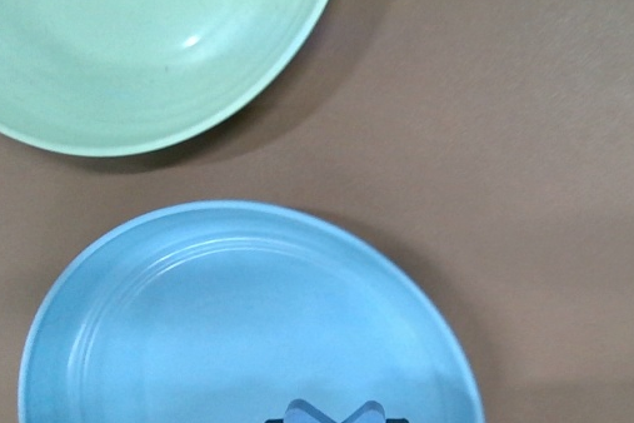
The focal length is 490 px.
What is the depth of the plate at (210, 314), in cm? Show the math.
Real span: about 18.6 cm
Edge pixels: (21, 372), (455, 340)
Apparent span = sqrt((455 - 21)^2 + (372 - 340)^2) = 435 px
Depth = focal length * real span / apparent span = 490 * 18.6 / 435 = 21.0 cm
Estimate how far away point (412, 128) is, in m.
0.196
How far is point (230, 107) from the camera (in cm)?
17.8
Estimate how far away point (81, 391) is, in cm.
22.4
